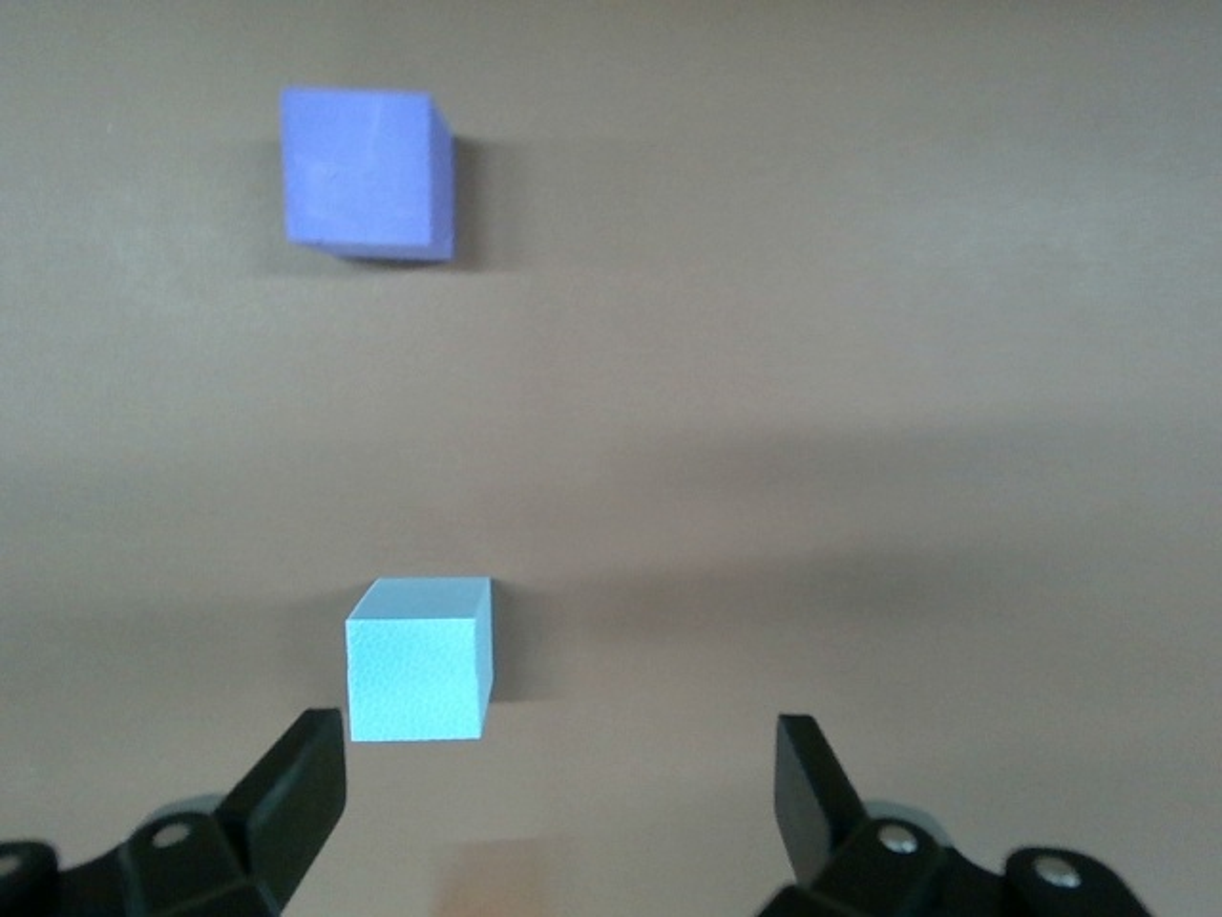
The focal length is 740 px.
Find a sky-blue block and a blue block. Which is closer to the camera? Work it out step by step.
Sky-blue block: at (422, 629), depth ≈ 33.6 cm
Blue block: at (367, 151), depth ≈ 30.1 cm
Depths: 30.1 < 33.6
Closer: blue block
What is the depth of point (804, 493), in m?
0.400
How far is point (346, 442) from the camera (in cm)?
38.0
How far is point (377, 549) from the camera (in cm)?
39.0
